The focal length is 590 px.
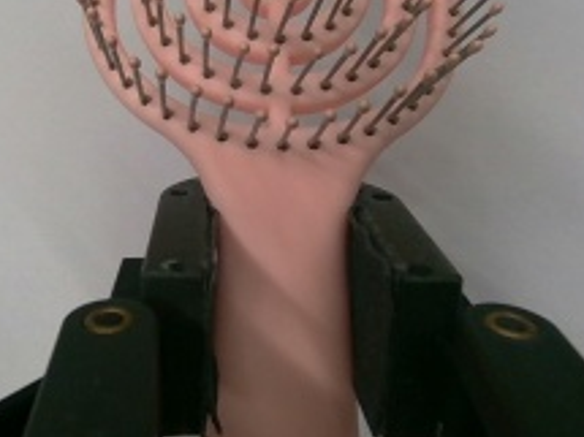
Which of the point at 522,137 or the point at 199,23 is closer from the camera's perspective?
the point at 199,23

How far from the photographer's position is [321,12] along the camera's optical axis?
0.292ft

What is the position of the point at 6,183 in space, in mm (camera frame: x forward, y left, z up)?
(168, 86, 10)

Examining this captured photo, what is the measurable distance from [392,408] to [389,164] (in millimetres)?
102

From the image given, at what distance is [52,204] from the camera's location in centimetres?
16.5

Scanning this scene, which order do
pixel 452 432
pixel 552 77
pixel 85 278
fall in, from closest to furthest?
pixel 452 432 → pixel 85 278 → pixel 552 77

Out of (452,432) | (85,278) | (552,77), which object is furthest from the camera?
(552,77)

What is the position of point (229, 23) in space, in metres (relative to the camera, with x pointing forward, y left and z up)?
(0.087, 0.009, 0.029)

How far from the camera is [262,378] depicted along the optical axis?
0.083m

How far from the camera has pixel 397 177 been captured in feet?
0.554

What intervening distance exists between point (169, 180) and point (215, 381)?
97 millimetres

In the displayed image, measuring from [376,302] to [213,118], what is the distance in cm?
3.6

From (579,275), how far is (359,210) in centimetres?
9.2

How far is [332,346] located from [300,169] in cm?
2.6

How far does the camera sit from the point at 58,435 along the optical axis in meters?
0.051

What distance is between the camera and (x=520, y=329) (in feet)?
0.239

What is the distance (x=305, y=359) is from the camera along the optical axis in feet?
0.278

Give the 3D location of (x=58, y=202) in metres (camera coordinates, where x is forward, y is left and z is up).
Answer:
(0.166, 0.068, 0.005)

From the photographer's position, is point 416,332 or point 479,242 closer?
point 416,332

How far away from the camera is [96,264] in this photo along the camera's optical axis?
0.159m

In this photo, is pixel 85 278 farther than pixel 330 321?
Yes

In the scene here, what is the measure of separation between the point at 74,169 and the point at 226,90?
100mm

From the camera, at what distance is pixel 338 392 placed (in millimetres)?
86
